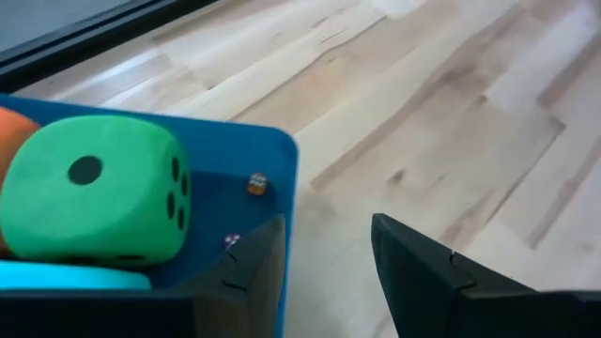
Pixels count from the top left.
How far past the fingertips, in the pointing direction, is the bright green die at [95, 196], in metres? 0.047 metres
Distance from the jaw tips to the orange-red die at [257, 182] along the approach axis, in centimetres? 13.1 centimetres
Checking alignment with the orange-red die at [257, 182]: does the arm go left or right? left
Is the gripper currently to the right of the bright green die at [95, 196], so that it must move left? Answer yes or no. yes
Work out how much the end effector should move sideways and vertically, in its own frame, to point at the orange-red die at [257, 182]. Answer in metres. left 0.047 metres, down 0.037 metres
